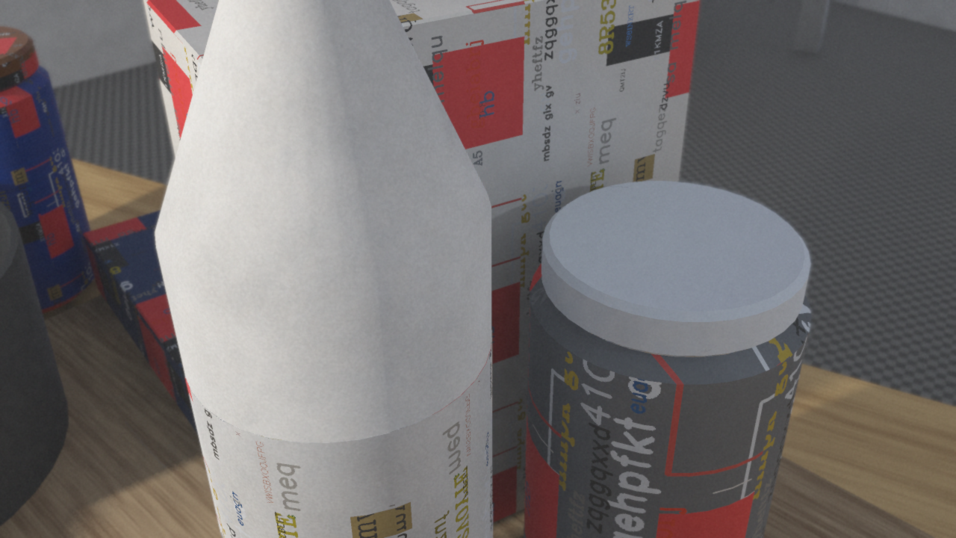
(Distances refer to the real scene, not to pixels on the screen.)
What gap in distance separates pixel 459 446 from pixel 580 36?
13.3cm

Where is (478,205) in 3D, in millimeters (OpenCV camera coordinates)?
(0, -14, 209)

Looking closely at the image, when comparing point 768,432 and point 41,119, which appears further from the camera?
point 41,119

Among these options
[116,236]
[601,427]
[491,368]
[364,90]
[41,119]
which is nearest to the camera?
[364,90]

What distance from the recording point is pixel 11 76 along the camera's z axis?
1.466 ft

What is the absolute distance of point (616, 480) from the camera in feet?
0.904

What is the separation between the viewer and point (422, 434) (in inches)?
8.41

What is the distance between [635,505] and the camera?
0.278 meters

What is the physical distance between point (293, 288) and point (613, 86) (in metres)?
0.155

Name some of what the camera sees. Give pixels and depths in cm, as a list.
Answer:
- jar (662, 363): 25.3 cm

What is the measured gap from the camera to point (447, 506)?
0.232m

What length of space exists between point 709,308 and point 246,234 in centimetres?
12.2

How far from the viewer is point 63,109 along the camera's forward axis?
253.6 cm

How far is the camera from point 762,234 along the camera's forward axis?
0.277 meters

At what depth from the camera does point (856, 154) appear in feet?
7.427

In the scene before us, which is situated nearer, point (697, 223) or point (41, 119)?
point (697, 223)

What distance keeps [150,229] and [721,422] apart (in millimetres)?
352

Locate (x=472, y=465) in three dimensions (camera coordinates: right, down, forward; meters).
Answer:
(-0.001, 0.049, 0.235)
